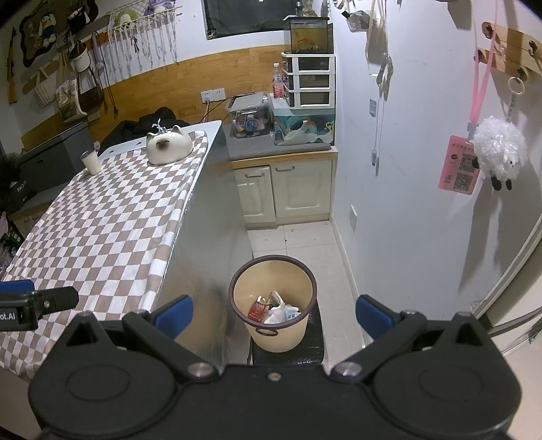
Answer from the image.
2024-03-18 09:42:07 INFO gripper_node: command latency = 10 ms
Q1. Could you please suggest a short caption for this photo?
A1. Gripper facing a narrow, tidy room

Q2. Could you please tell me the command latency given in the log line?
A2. The command latency in the log line is 10 ms.

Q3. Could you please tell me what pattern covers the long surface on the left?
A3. A checkered pattern

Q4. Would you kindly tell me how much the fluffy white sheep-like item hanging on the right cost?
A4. Sorry, the photo can't show that.

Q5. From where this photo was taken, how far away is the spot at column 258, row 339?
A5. Its depth is about 74.3 centimetres.

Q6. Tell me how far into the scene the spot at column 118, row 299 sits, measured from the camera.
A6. That's 40.2 centimetres.

